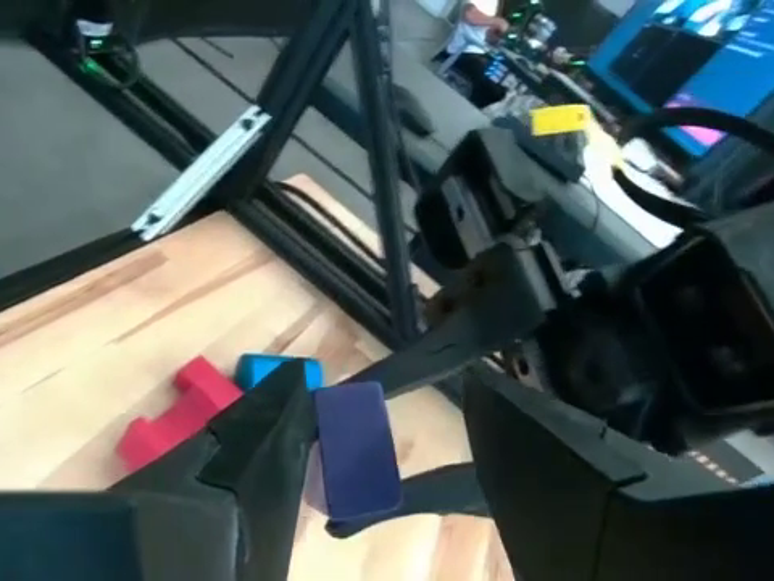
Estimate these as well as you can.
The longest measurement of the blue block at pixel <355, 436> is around 2.5cm.
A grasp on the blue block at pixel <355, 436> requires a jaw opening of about 1.4cm.
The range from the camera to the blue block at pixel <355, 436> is 10.1cm.
